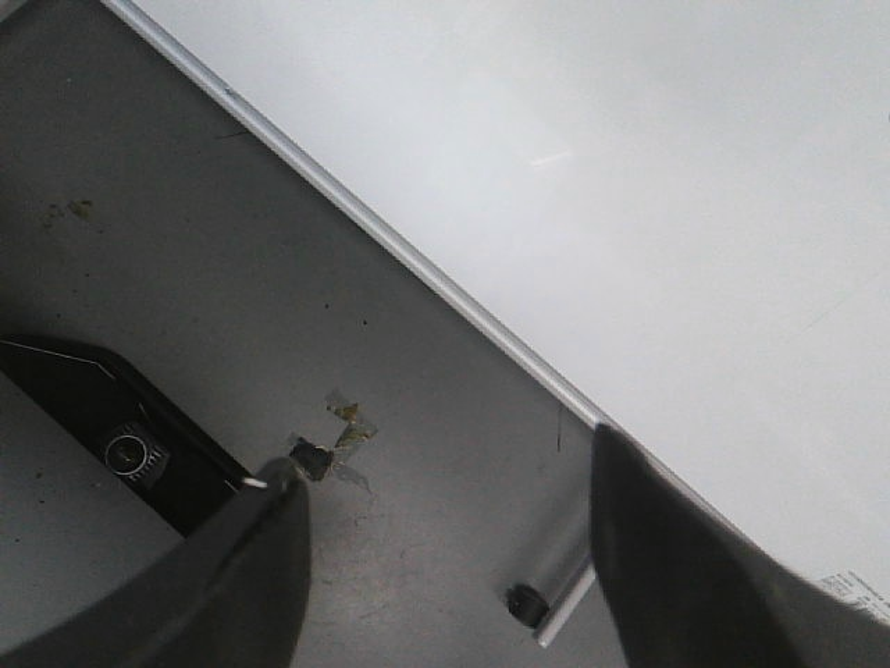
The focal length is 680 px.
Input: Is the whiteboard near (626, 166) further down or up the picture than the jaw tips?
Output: up
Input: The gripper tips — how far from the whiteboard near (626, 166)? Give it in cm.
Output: roughly 27.3 cm
